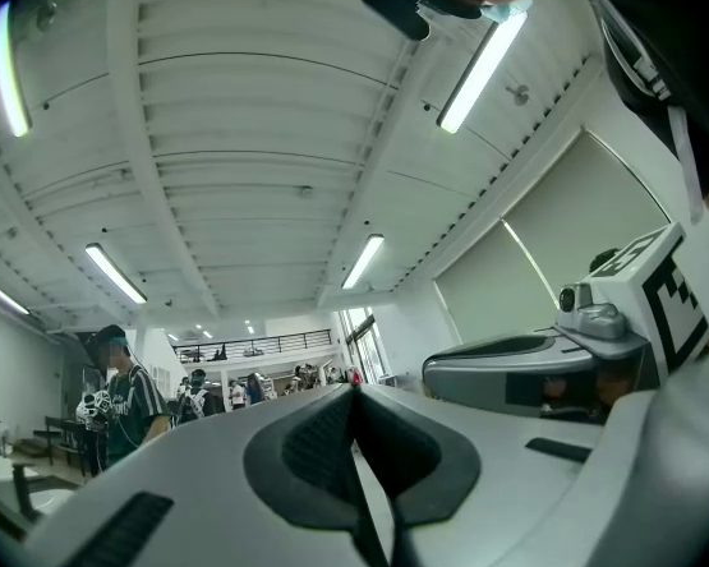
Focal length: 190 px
### Say how far pixel (196,319) is from pixel (528,235). I need it in m. Roughly is fine.
~6.4 m.

### If I'm looking through this camera, how far away is pixel (194,356)? I need it in m. Roughly is fine.
~5.1 m.

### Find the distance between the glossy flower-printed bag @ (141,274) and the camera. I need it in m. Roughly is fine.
Not in frame.

### Where in the image can you see a white ribbed ceiling?
(240,160)

